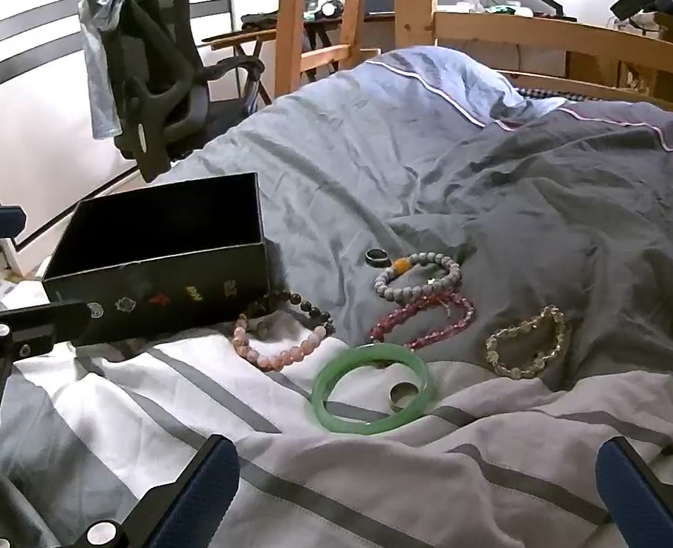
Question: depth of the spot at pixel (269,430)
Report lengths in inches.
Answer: approx. 8.8 inches

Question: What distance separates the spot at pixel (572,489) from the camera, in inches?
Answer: approx. 6.6 inches

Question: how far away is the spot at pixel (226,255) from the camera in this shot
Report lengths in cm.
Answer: approx. 29.4 centimetres

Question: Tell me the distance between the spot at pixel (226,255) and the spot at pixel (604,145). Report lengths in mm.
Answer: approx. 485 millimetres

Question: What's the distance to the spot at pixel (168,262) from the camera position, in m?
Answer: approx. 0.285 metres

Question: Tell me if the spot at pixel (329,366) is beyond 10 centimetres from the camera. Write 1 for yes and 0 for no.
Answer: 1

